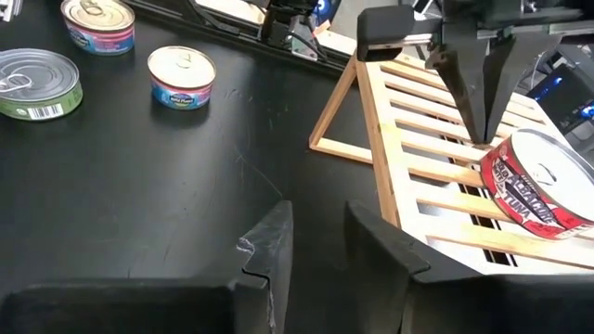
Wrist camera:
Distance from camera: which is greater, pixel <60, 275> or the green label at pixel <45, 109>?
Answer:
My answer is the green label at pixel <45, 109>.
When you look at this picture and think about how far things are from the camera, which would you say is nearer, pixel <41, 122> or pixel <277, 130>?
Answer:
It looks like pixel <41, 122> is nearer.
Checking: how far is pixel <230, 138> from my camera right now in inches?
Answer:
It's about 16.0 inches away.
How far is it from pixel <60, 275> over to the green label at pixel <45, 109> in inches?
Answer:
It comes to 7.1 inches.
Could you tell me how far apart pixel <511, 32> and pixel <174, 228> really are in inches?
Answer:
Close to 12.9 inches.
